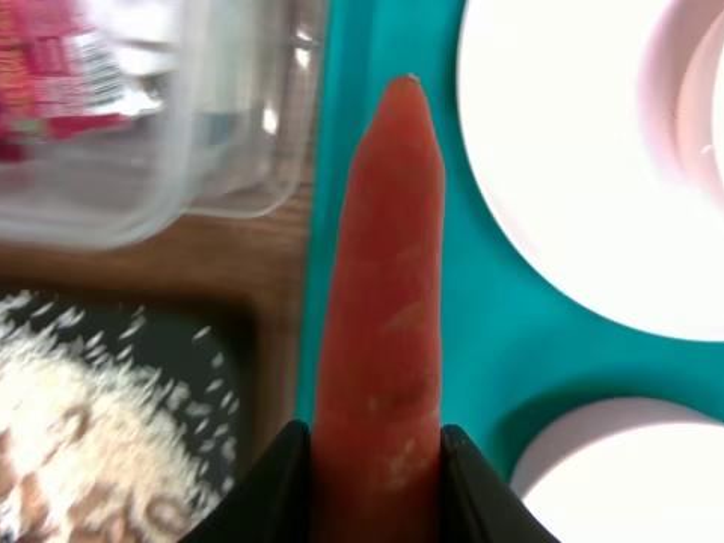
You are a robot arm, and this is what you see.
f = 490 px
1. For this photo, is the spot at (664, 243) or the spot at (537, 391) closer to the camera? Answer in a sentence.
Checking the spot at (664, 243) against the spot at (537, 391), the one with less depth is the spot at (664, 243).
2. How far would I have to move to get from the spot at (558, 42) to the spot at (198, 459) in a straight line? Measure in mm. Answer in a sentence.
The direct distance between the spot at (558, 42) and the spot at (198, 459) works out to 234 mm.
3. How far is the spot at (198, 459) from me, looking through this camera? Measure in mm. Answer in a sentence.
Measured from the camera, the spot at (198, 459) is 234 mm away.
4. Is the spot at (59, 380) nearer to the camera than the spot at (582, 266), or the other way round? Answer in a sentence.
Out of the spot at (582, 266) and the spot at (59, 380), closest to the camera is the spot at (582, 266).
5. How far back from the lens is the spot at (558, 42)? Measure in mm. Answer in a sentence.
The z-distance from the camera to the spot at (558, 42) is 172 mm.
6. For this image, determine the depth of the spot at (671, 439). Measure in mm. Answer in a sentence.
From the viewpoint of this photo, the spot at (671, 439) is 157 mm away.
7. Roughly how far is the spot at (582, 266) from the spot at (671, 439) in the actual scene? Measure in mm. Answer in a sentence.
A string stretched from the spot at (582, 266) to the spot at (671, 439) would measure 64 mm.
